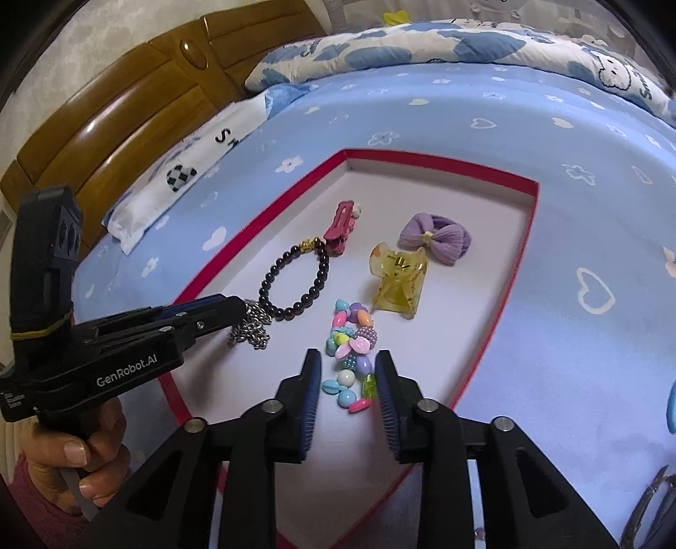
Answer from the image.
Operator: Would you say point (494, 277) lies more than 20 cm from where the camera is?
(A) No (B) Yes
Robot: A
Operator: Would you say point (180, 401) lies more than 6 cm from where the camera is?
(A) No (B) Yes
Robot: B
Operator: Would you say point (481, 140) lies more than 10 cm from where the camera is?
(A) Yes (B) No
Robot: A
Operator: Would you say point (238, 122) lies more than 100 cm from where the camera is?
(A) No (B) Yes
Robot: A
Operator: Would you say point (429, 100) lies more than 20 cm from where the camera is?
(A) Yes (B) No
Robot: A
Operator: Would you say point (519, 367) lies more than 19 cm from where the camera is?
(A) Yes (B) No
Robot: B
